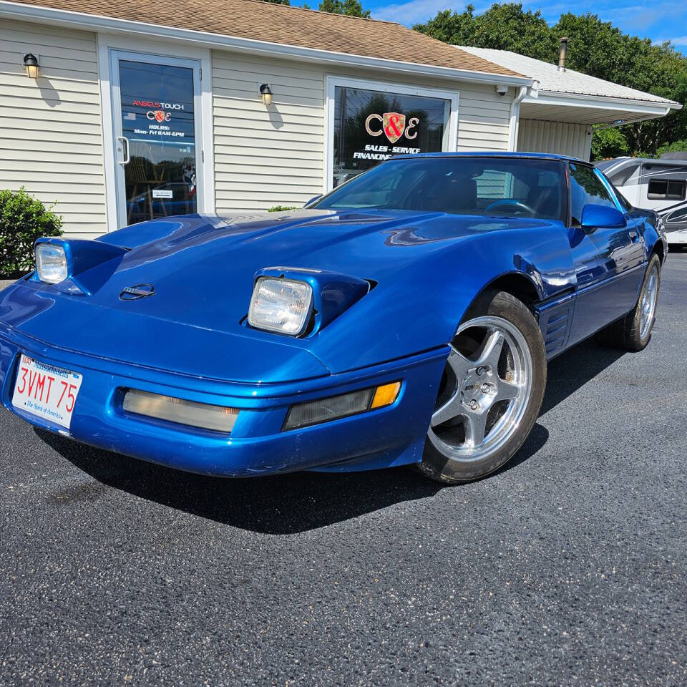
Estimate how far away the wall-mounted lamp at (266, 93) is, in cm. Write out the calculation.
Endpoints: (263, 83), (269, 105)
Physical size ≈ 31.8 cm
Size in pixels = √((269 − 263)² + (105 − 83)²) = 23 px
Focal length ≈ 620 px
Depth = focal length × physical size / size in pixels = 620 × 31.8 / 23 = 857.2 cm
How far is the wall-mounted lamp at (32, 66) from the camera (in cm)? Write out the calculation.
Endpoints: (31, 53), (32, 78)
Physical size ≈ 30.1 cm
Size in pixels = √((32 − 31)² + (78 − 53)²) = 25 px
Depth = focal length × physical size / size in pixels = 620 × 30.1 / 25 = 746.5 cm
